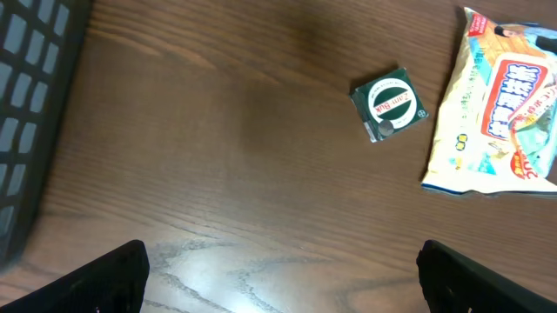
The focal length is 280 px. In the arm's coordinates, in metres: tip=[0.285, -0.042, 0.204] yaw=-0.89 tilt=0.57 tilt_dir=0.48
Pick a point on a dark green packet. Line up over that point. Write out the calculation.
Dark green packet: at (385, 100)
Going straight down, the gripper lands at: (254, 206)
Error right in the image ~ 0.136 m
Error up in the image ~ 0.116 m
Image right, in the arm's axes = (cos(yaw), sin(yaw)) = (cos(-0.89), sin(-0.89)) = (0.629, -0.777)
Image up, in the arm's axes = (-sin(yaw), cos(yaw)) = (0.777, 0.629)
Move = error right * image right + error up * image up = 0.136 * (0.629, -0.777) + 0.116 * (0.777, 0.629) = (0.176, -0.033) m
Goal = tip + move = (0.285, -0.042) + (0.176, -0.033) = (0.461, -0.075) m
Length of the move = sqrt(0.176**2 + (-0.033)**2) = 0.179 m
Lined up before the move (within 0.02 m)? 0.179 >= 0.02, so no
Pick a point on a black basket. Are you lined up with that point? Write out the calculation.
Black basket: at (43, 24)
Going straight down, the gripper lands at: (254, 206)
Error right in the image ~ -0.179 m
Error up in the image ~ 0.153 m
Image right, in the arm's axes = (cos(yaw), sin(yaw)) = (cos(-0.89), sin(-0.89)) = (0.629, -0.777)
Image up, in the arm's axes = (-sin(yaw), cos(yaw)) = (0.777, 0.629)
Move = error right * image right + error up * image up = -0.179 * (0.629, -0.777) + 0.153 * (0.777, 0.629) = (0.006, 0.235) m
Goal = tip + move = (0.285, -0.042) + (0.006, 0.235) = (0.291, 0.193) m
Length of the move = sqrt(0.006**2 + 0.235**2) = 0.235 m
Lined up (within 0.02 m)? 0.235 >= 0.02, so no
